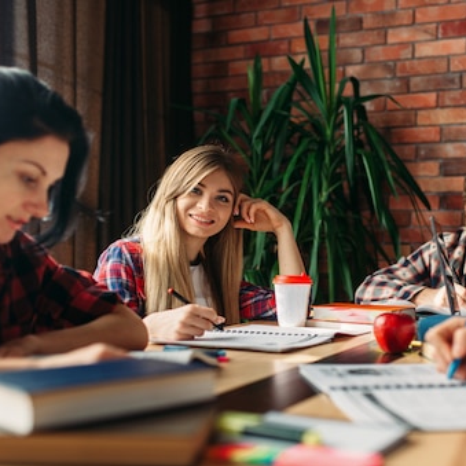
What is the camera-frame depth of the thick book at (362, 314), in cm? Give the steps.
Opposite edges: (311, 311), (414, 315)
Actual size across the view ≈ 25.4 cm
Size in the image = sqrt((414 - 311)^2 + (315 - 311)^2) = 103 px
Focal length ≈ 740 px
Distance = focal length * actual size / size in the image = 740 * 25.4 / 103 = 182.5 cm
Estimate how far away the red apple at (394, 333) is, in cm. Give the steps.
Opposite edges: (373, 331), (416, 331)
Actual size across the view ≈ 7.7 cm
Size in the image = 416 - 373 = 43 px
Distance = focal length * actual size / size in the image = 740 * 7.7 / 43 = 132.5 cm
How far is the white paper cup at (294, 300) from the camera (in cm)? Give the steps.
Opposite edges: (292, 274), (292, 327)
Actual size across the view ≈ 12.1 cm
Size in the image = 327 - 274 = 53 px
Distance = focal length * actual size / size in the image = 740 * 12.1 / 53 = 168.9 cm
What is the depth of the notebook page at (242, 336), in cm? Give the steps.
Opposite edges: (167, 344), (335, 331)
Actual size across the view ≈ 33.4 cm
Size in the image = sqrt((335 - 167)^2 + (344 - 331)^2) = 169 px
Distance = focal length * actual size / size in the image = 740 * 33.4 / 169 = 146.2 cm
